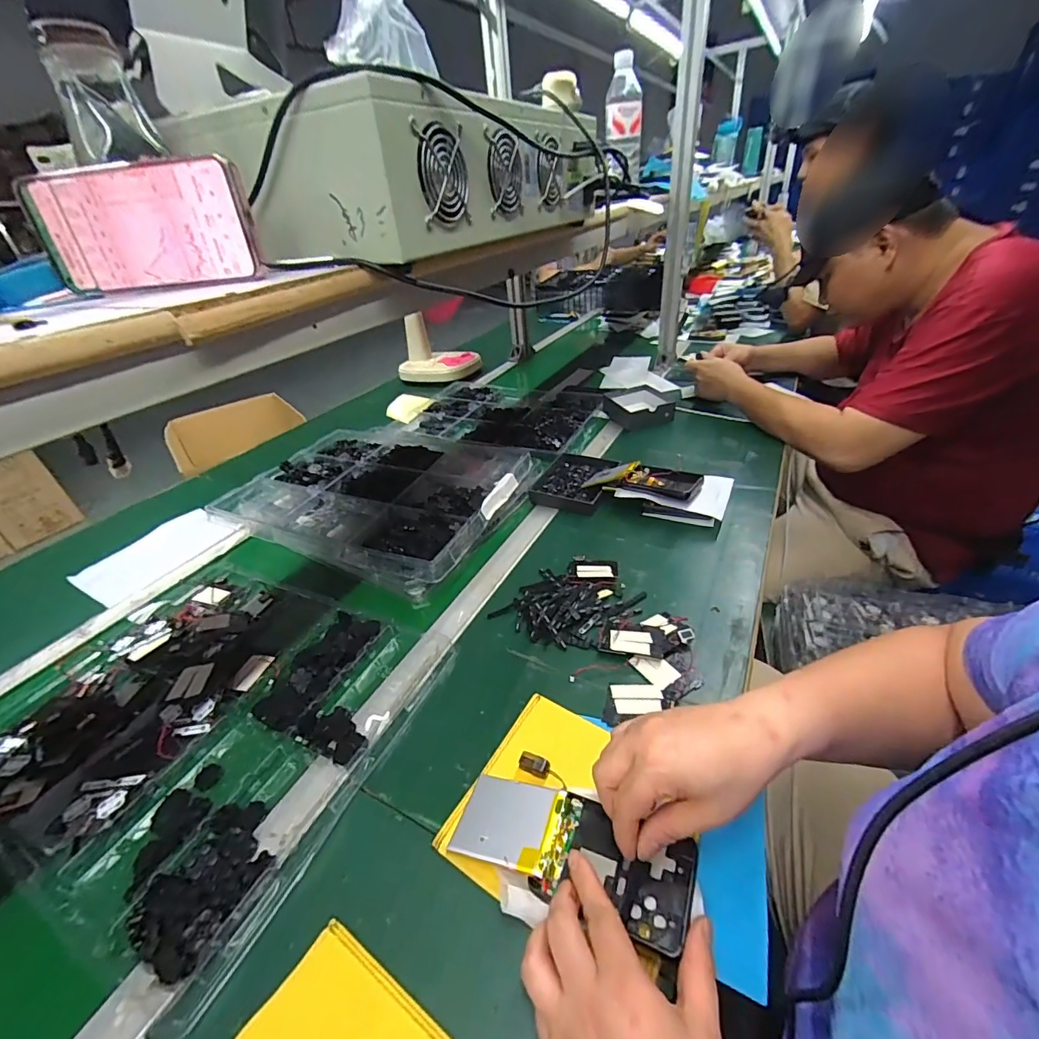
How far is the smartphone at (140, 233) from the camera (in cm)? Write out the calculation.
Edges: (37, 232), (250, 212)
Physical size across the line of sight ~ 15.6 cm
Size in the image = sqrt((250 - 37)**2 + (232 - 212)**2) = 214 px
Focal length ~ 460 px
Depth = focal length * physical size / size in the image = 460 * 15.6 / 214 = 33.5 cm
